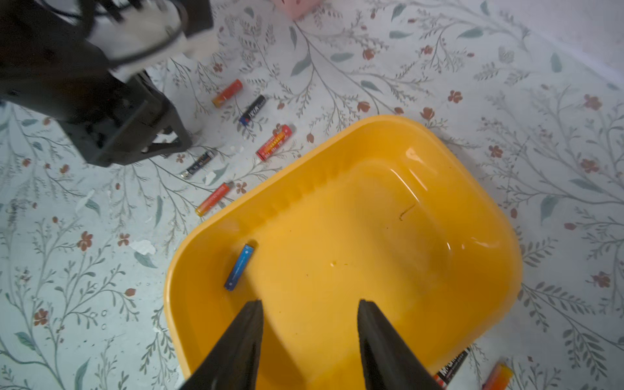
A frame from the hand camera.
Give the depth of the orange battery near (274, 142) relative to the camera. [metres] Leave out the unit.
0.253
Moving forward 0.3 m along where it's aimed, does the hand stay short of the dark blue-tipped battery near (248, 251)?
no
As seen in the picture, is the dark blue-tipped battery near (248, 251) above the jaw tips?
yes
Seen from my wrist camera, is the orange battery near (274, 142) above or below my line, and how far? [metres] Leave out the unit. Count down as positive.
-0.021
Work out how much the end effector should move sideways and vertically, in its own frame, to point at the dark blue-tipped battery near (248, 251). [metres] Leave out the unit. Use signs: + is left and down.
[0.063, 0.061]
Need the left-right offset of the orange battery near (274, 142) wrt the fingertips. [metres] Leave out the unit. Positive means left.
0.043
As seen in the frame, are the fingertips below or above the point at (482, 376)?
above
